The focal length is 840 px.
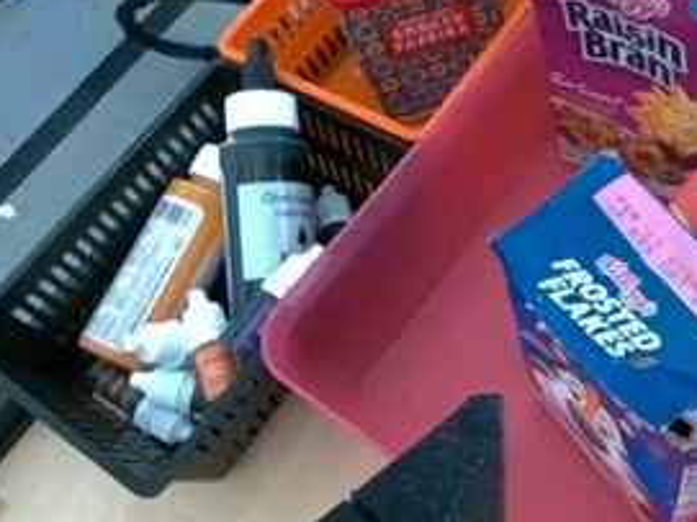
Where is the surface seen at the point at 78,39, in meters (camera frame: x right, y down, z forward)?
(-0.520, -0.441, 1.820)

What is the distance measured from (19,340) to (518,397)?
19.3 cm

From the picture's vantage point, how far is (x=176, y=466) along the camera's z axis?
0.953 feet

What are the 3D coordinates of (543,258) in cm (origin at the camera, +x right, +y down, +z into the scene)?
(4.8, -0.1, 20.1)

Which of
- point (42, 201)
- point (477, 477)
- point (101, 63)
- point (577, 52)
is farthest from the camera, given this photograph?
point (101, 63)

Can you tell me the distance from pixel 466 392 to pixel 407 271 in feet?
0.17

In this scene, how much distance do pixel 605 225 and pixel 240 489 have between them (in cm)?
19.7

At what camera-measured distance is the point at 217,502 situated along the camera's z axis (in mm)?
337

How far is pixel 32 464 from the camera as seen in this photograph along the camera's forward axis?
1.226 ft

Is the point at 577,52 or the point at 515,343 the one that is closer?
the point at 577,52

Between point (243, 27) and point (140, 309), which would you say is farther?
point (243, 27)

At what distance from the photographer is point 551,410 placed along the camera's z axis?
293 millimetres

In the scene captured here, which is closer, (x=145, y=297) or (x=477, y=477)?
(x=477, y=477)

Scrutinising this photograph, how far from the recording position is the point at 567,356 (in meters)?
0.20

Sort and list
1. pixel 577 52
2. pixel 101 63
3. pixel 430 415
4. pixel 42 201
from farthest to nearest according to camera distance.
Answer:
pixel 101 63 → pixel 42 201 → pixel 430 415 → pixel 577 52

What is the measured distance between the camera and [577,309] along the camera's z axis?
0.19 m

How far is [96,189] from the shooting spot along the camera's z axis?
36.1 cm

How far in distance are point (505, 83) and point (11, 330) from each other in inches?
8.30

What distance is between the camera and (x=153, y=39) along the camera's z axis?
1614 mm

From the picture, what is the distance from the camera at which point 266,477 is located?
336 millimetres

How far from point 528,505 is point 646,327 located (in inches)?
5.04

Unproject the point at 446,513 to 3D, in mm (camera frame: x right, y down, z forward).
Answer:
(9, 22, 71)

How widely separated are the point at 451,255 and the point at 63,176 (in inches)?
55.63
